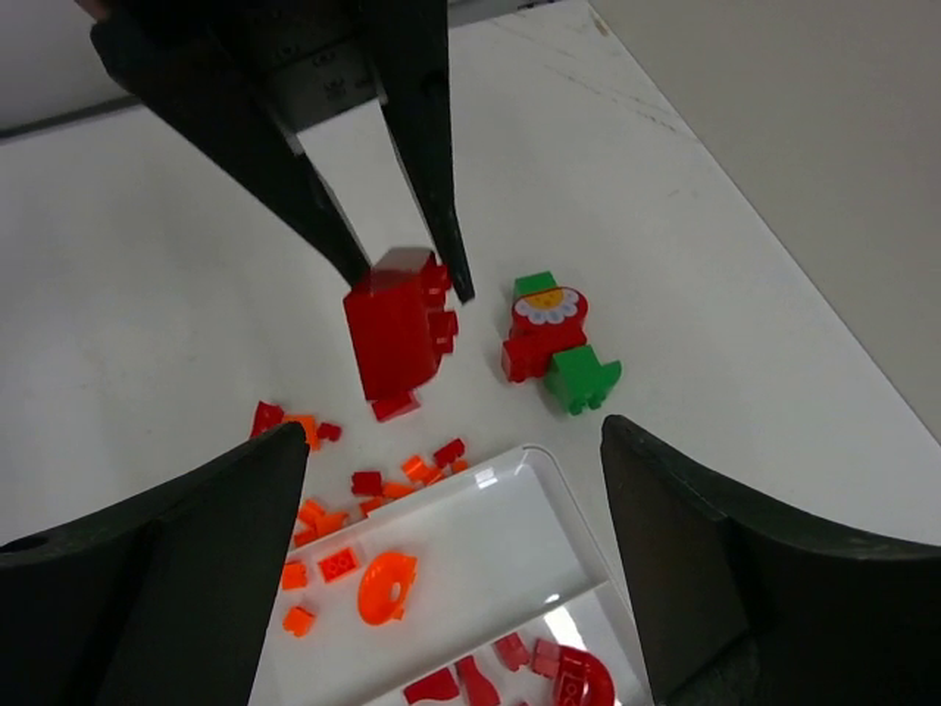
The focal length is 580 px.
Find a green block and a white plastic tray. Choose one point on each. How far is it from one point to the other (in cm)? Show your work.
Green block: at (577, 378), depth ≈ 43.0 cm
White plastic tray: at (497, 536), depth ≈ 42.1 cm
Difference across the image ≈ 12.8 cm
Depth difference = 43.0 - 42.1 = 0.9 cm
Total distance = √(difference across the image² + depth difference²) = √(12.8² + 0.9²) = 12.8 cm
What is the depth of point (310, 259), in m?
0.511
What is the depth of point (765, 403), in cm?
48.4
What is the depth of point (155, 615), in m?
0.079
